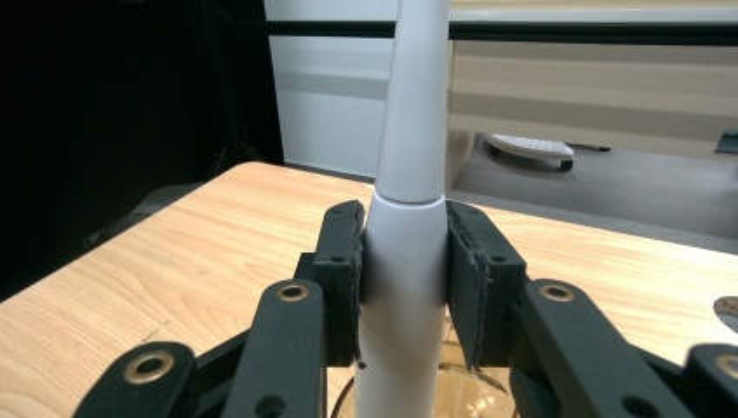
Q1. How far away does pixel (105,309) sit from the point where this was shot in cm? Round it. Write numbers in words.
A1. thirty-one centimetres

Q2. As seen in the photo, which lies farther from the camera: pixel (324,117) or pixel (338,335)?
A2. pixel (324,117)

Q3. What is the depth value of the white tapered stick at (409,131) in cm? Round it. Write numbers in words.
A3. eight centimetres

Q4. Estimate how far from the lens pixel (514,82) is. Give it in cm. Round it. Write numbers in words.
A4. one hundred twenty-one centimetres

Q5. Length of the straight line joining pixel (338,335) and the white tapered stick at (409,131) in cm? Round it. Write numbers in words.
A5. five centimetres

